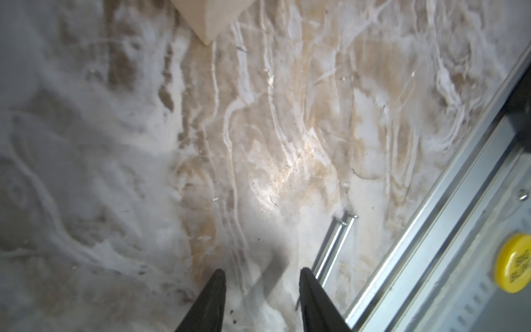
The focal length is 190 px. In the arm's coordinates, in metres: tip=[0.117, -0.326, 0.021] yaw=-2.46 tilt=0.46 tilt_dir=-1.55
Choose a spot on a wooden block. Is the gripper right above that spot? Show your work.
Wooden block: pixel (209, 15)
Going straight down, the gripper lands at: (258, 268)
Offset right in the picture: about -0.023 m
Offset up in the picture: about 0.108 m
Picture right, in the arm's axes = (cos(yaw), sin(yaw)) = (cos(-2.46), sin(-2.46)) = (-0.777, -0.630)
Picture up, in the arm's axes = (-sin(yaw), cos(yaw)) = (0.630, -0.777)
Move = offset right * picture right + offset up * picture up = -0.023 * (-0.777, -0.630) + 0.108 * (0.630, -0.777) = (0.086, -0.069) m
Goal = tip + move = (0.117, -0.326) + (0.086, -0.069) = (0.203, -0.395) m
Length of the move = sqrt(0.086^2 + (-0.069)^2) = 0.110 m
Lined up (within 0.02 m)? 0.110 >= 0.02, so no
